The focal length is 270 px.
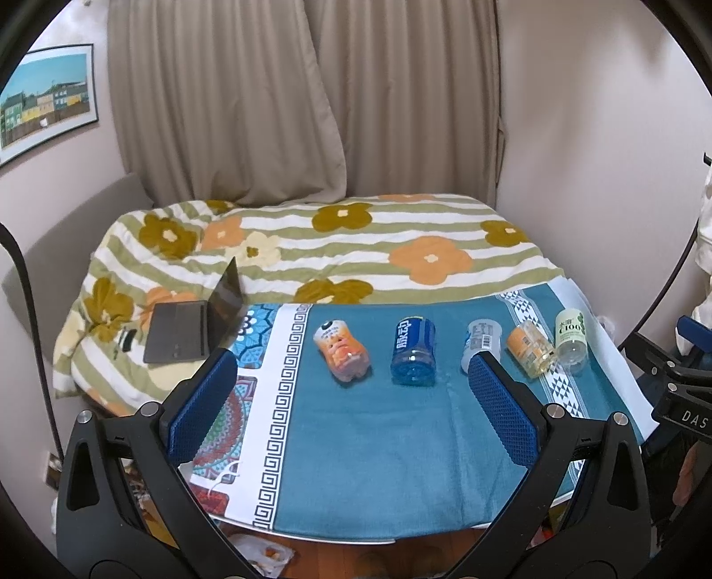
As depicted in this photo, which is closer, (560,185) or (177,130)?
(560,185)

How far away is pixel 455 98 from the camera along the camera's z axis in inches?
51.01

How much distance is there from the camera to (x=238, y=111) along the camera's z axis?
1.208 metres

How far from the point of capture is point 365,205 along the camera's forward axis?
4.235 feet

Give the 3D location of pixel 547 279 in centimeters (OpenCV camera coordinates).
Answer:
(67.1, 2.3, 77.6)

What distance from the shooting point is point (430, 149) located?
57.82 inches

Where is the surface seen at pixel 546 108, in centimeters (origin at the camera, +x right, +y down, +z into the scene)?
(92.3, -79.3, 88.6)

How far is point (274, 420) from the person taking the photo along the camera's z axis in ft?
1.183

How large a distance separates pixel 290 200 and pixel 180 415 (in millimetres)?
1552

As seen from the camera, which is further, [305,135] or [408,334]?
[305,135]

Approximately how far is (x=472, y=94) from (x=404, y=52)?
1.626ft

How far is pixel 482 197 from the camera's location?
5.343 ft

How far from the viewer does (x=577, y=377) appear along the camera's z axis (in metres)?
0.351

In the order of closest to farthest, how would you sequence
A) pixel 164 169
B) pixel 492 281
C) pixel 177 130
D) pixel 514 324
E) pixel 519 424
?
pixel 519 424, pixel 514 324, pixel 492 281, pixel 177 130, pixel 164 169

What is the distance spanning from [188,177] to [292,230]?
97.0cm

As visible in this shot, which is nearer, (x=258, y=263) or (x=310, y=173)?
(x=258, y=263)

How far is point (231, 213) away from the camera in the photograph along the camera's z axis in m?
1.382

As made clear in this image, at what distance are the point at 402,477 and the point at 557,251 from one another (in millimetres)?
1207

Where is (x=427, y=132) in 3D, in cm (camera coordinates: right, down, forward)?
(43.1, -81.9, 140.8)

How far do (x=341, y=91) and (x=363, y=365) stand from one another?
1310 mm

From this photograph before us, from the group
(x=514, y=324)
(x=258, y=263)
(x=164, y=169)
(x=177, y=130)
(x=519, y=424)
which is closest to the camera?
(x=519, y=424)

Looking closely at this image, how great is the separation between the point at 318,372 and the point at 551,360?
1.295ft

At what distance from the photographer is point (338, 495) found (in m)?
0.266
